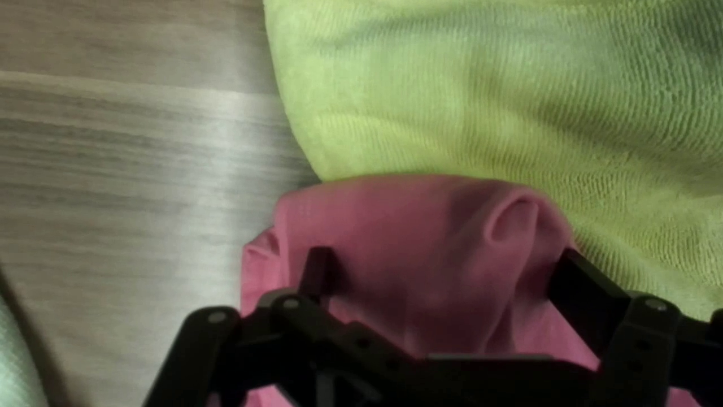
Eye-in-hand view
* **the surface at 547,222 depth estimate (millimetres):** 137
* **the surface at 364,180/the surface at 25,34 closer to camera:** surface at 364,180
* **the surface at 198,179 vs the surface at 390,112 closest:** surface at 390,112
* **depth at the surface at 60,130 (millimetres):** 171
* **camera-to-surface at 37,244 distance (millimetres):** 174
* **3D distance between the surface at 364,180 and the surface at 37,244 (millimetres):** 143
